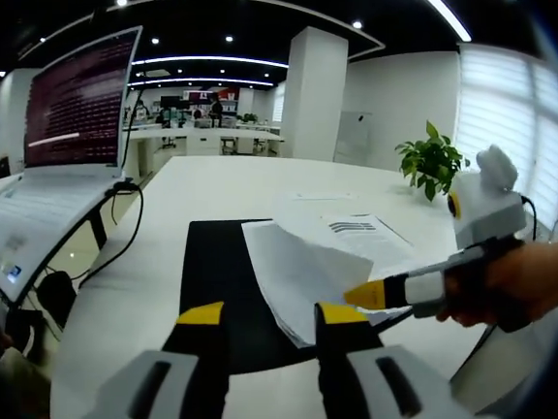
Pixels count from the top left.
In camera coordinates, the potted plant at column 430, row 158 has a depth of 73.7 centimetres.
Looking at the spot at pixel column 381, row 266 and the spot at pixel column 306, row 47, the camera sits closer to the spot at pixel column 381, row 266.
Measured point to point, the potted plant at column 430, row 158 and the curled page at column 299, row 266 are 86.0 centimetres apart.
